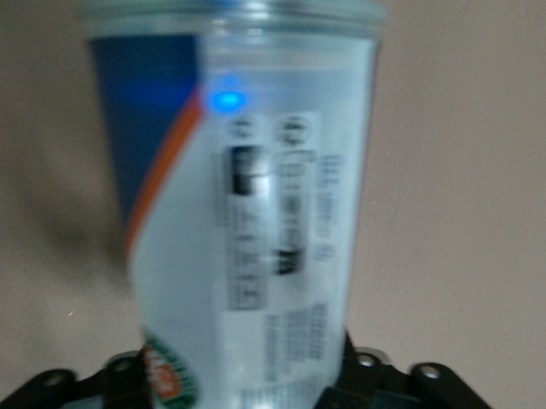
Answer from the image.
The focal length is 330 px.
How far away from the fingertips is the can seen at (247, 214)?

I estimate 10.3 centimetres.

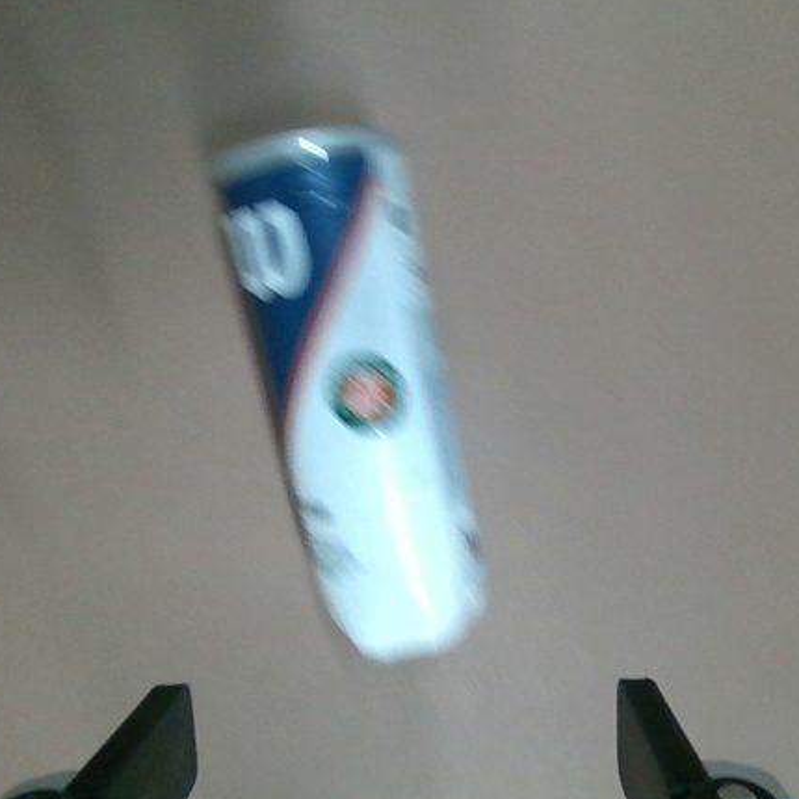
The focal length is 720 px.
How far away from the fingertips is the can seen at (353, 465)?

I estimate 14.2 centimetres.

